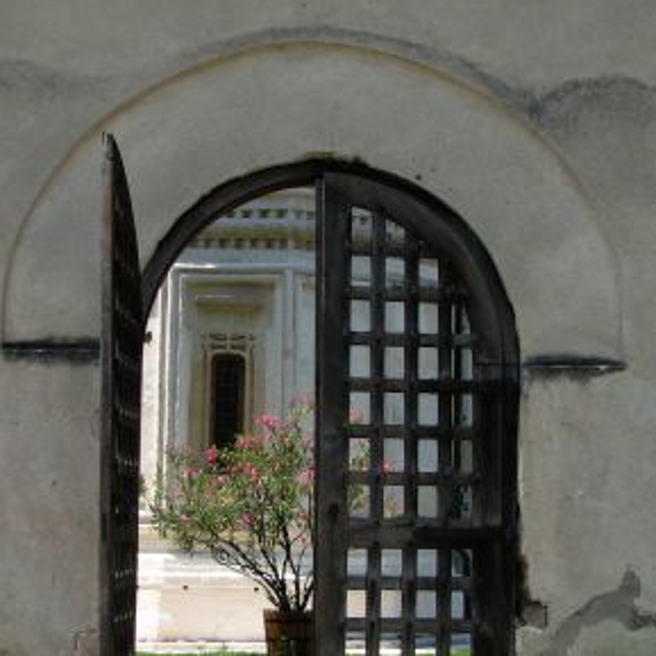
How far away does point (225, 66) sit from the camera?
6409 mm

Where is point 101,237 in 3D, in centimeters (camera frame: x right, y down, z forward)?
(-84, -33, 585)

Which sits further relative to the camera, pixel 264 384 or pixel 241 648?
pixel 264 384

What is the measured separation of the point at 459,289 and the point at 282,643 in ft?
18.7

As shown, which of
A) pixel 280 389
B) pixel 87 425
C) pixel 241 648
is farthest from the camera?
pixel 280 389

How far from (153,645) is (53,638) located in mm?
6655

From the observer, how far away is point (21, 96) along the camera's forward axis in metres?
6.30

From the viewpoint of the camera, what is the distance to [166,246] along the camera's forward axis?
639cm

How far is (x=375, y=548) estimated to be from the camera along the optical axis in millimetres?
6461

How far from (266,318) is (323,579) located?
431 inches

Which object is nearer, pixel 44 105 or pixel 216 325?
pixel 44 105

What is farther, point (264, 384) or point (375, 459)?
point (264, 384)

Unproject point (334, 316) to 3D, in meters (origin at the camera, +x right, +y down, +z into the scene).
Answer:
(0.03, -0.05, 6.40)

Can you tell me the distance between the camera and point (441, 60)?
21.1ft

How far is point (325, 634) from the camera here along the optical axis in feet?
20.7

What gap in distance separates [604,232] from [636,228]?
130 millimetres

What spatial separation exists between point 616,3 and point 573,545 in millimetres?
2202

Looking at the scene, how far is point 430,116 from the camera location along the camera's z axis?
644 cm

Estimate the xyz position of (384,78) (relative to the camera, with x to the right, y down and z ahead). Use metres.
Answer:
(0.23, -1.01, 6.45)

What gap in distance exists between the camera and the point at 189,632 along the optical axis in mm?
13394

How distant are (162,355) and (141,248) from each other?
34.6 ft

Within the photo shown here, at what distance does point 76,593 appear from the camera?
20.2 feet

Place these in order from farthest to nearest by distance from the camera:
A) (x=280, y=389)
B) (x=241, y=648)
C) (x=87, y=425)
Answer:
(x=280, y=389) > (x=241, y=648) > (x=87, y=425)
